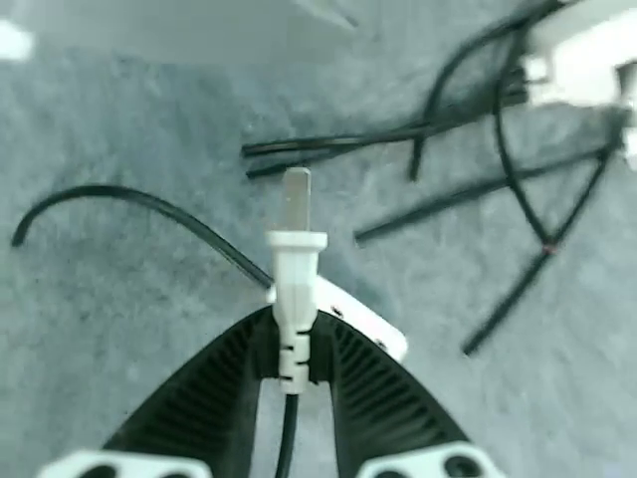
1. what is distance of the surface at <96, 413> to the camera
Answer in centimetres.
18.0 cm
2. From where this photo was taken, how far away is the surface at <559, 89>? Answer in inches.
7.6 in
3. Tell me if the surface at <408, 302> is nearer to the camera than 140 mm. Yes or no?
no
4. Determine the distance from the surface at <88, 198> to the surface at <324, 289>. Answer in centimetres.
10.3 cm
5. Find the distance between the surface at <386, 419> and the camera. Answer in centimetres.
8.6 cm
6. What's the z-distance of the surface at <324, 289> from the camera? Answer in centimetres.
17.4 cm
